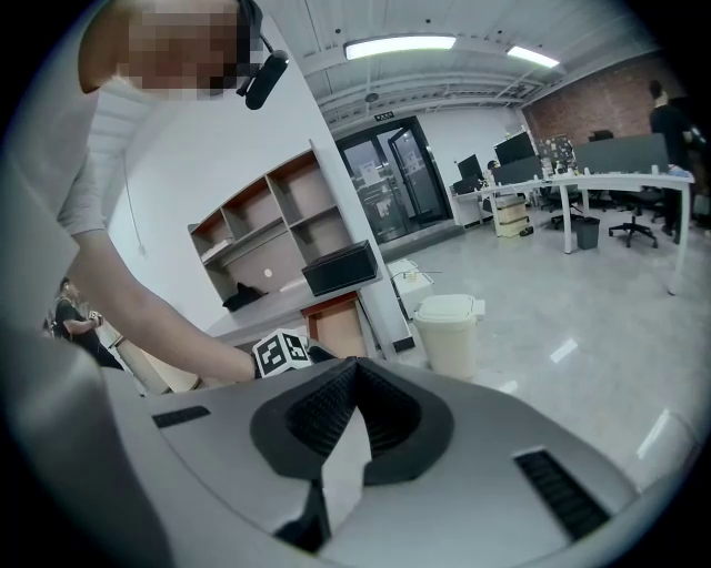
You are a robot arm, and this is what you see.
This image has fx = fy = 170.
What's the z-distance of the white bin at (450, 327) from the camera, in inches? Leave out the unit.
25.1

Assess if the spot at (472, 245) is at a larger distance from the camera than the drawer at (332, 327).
Yes

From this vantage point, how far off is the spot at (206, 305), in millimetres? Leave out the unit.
1043

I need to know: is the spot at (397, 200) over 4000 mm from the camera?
No

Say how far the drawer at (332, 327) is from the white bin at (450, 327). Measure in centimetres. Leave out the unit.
48.2

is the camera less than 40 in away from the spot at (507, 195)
No

